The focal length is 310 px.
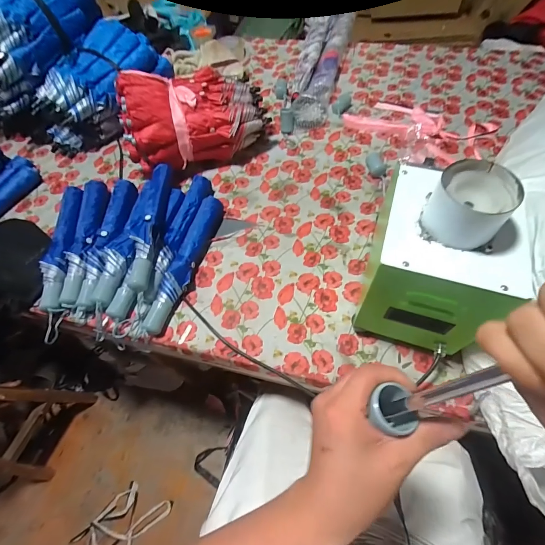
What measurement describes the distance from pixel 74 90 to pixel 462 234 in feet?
3.168

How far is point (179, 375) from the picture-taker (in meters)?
1.265

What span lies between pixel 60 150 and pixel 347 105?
870 mm

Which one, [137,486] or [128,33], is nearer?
[128,33]

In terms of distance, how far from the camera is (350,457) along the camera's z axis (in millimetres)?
225

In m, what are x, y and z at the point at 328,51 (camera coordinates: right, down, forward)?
(0.186, -0.729, 1.010)

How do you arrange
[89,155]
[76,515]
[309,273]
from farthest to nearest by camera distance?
1. [76,515]
2. [89,155]
3. [309,273]

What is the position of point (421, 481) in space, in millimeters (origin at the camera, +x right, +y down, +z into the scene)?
(232, 327, 478)

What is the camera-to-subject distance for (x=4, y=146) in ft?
3.076

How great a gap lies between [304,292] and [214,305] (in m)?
0.188

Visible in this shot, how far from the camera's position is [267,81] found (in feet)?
3.311

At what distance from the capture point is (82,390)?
4.066 ft

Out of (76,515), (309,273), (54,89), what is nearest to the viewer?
(309,273)

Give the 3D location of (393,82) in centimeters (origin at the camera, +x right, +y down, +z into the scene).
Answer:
(38.5, -60.8, 97.8)

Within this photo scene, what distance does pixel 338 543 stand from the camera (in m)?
0.231

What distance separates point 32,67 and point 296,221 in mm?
800

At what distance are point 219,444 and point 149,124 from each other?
1.061 meters

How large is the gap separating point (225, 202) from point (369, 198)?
1.179 feet

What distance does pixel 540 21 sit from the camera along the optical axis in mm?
1400

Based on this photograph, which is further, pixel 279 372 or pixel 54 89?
pixel 54 89

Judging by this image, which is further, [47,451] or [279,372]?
[47,451]

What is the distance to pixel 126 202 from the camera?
744 millimetres

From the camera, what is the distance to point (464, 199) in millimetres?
381
